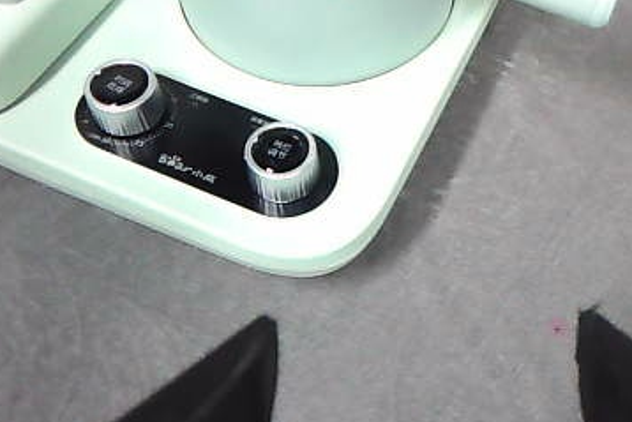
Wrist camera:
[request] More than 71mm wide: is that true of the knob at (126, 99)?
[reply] no
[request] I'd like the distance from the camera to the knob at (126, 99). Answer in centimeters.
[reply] 37.0
